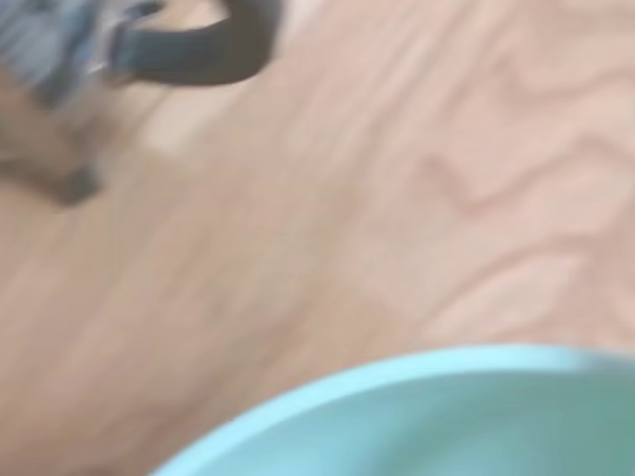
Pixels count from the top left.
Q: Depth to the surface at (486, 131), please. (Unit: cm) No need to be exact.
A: 26cm
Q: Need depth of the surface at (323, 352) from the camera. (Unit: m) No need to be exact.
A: 0.25m
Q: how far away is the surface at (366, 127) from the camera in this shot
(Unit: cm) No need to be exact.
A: 27cm
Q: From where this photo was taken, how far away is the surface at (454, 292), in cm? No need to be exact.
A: 25cm
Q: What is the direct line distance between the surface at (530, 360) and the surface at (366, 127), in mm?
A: 123mm
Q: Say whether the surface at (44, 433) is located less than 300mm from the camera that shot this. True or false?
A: true
